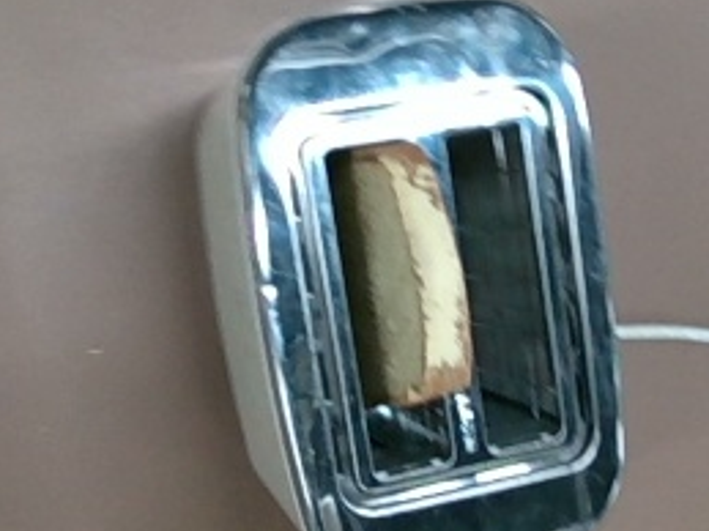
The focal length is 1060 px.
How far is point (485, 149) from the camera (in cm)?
46.3
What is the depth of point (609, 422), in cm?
47.5
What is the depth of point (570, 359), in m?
0.470
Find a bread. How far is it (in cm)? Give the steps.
Pixel: (395, 225)
Edges: (384, 146), (424, 403)
Span in the image = sqrt((424 - 384)^2 + (403 - 146)^2) = 260 px
True span: about 10.2 cm
Depth = focal length * true span / span in the image = 1060 * 10.2 / 260 = 41.6 cm
